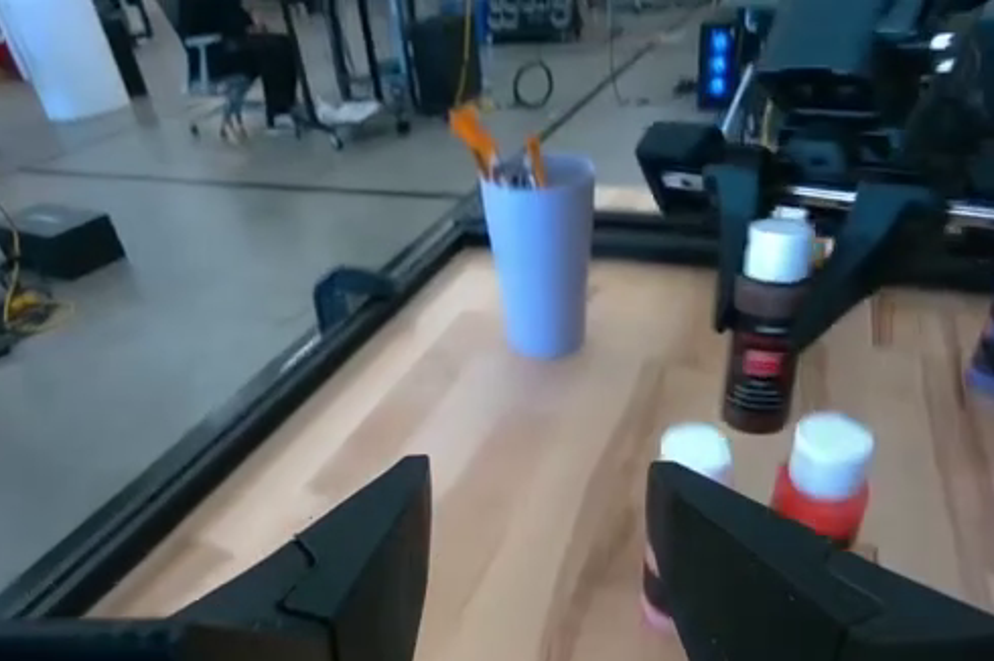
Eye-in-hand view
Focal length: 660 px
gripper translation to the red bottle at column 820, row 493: 5 inches right, 3 inches down and 5 inches forward
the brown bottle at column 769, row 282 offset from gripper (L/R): 5 inches right
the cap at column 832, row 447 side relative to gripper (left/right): right
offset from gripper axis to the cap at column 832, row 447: 5 inches right and 2 inches down
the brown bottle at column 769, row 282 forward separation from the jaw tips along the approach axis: 7 inches
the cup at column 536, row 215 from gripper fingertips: 13 inches
